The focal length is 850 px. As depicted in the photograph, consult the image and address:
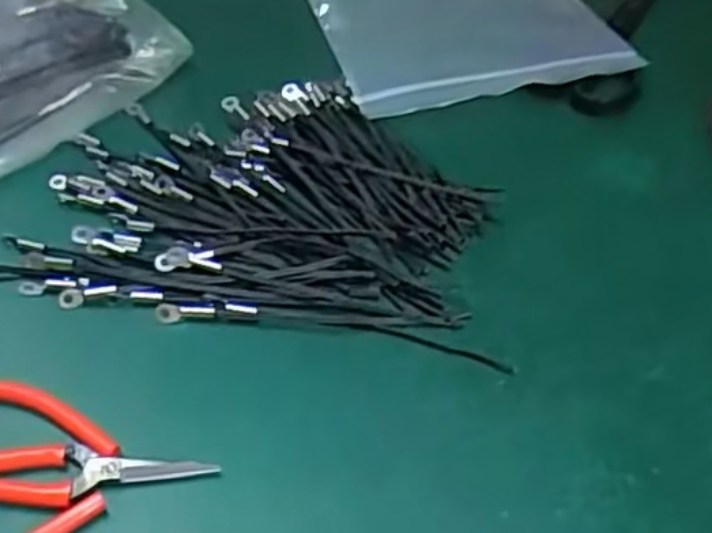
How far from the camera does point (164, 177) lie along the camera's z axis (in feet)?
1.298

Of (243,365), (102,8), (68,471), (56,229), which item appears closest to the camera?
(68,471)

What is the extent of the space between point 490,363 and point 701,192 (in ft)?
0.515

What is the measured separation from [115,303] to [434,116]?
0.183 metres

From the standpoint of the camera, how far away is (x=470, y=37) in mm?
481

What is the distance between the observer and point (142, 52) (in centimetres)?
43.5

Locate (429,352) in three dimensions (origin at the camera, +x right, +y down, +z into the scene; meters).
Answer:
(0.029, 0.034, 0.334)

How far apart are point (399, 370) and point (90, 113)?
0.695ft

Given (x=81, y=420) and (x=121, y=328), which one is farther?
(x=121, y=328)

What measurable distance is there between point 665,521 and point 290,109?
250mm

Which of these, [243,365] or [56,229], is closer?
[243,365]

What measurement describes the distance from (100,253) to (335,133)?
12.8 cm

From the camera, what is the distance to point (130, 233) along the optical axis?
1.212ft

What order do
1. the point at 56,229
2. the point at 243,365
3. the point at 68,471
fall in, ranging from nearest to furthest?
the point at 68,471
the point at 243,365
the point at 56,229

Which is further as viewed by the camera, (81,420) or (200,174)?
(200,174)

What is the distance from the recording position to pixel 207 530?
28.7cm

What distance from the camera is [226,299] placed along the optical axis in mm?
346

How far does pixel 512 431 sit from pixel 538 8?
28.8cm

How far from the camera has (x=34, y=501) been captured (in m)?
0.286

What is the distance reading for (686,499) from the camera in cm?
29.5

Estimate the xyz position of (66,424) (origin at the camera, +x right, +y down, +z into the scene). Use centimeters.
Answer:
(-10.2, 5.6, 30.3)

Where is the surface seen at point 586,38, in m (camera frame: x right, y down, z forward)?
(0.126, -0.125, 0.465)

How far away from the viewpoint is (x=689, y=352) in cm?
33.9
